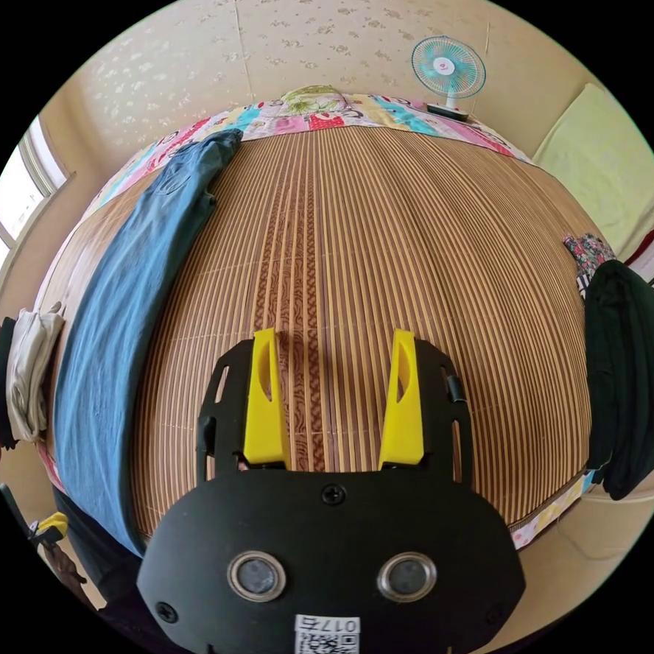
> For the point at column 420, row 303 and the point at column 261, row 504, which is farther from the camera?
point at column 420, row 303
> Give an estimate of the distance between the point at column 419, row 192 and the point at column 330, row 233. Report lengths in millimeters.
123
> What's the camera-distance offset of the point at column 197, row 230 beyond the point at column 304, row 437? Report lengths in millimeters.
85
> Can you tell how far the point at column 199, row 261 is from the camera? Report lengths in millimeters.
184
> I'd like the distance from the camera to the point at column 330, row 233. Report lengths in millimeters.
174
